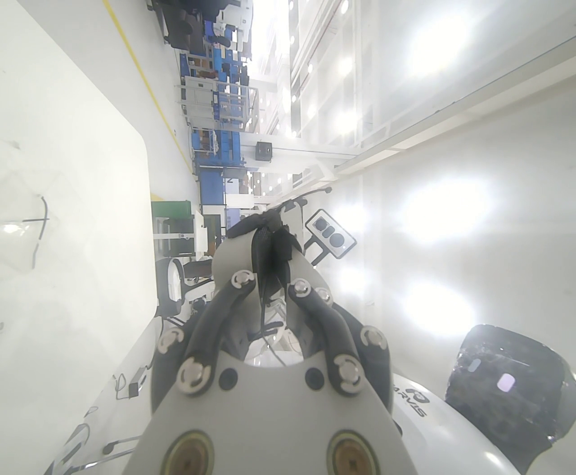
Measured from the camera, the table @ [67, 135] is 33 cm away.
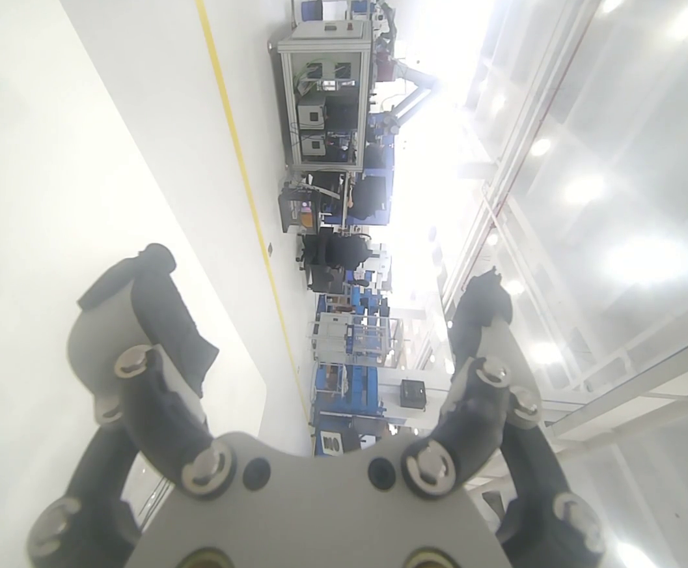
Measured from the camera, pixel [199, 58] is 148 cm away.
